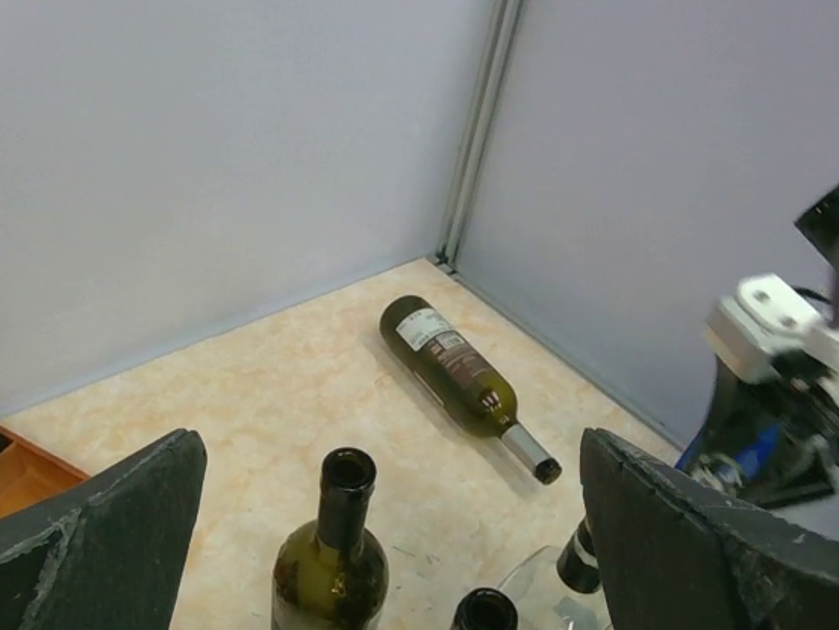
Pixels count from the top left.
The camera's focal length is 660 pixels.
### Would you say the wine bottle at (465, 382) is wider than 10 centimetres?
nope

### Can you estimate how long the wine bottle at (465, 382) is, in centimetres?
29.4 centimetres

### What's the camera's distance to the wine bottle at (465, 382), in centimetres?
74.7 centimetres

